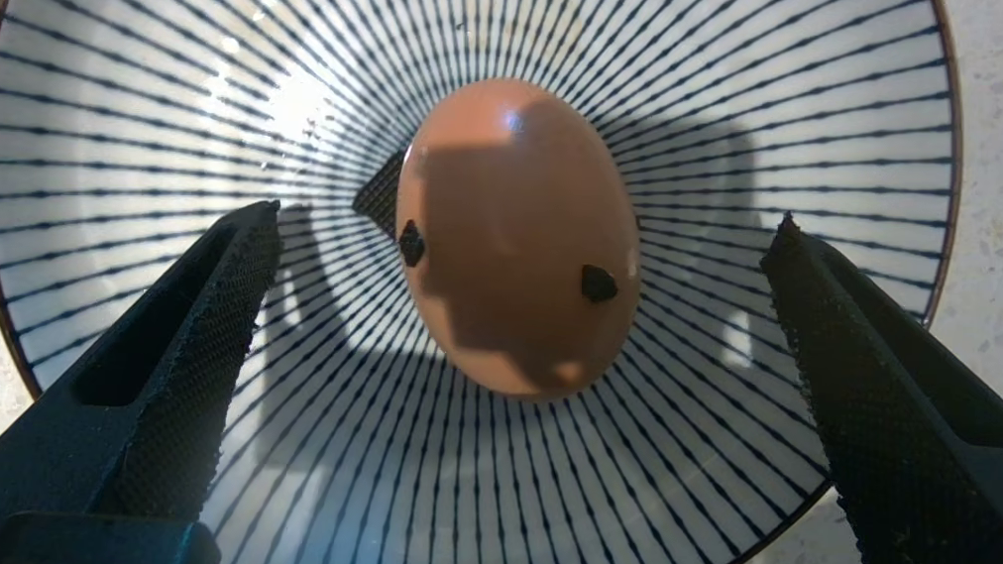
Input: What's the straight distance from the blue-striped plate over to the pinkish-tan egg?
Output: The estimated distance from the pinkish-tan egg to the blue-striped plate is 3.1 inches.
Input: From this photo, how wide is the pinkish-tan egg?
Output: Side to side, the width of the pinkish-tan egg is about 1.6 inches.
Input: what is distance of the pinkish-tan egg to the camera
Output: Looking through the camera, the pinkish-tan egg is about 4.0 inches away.
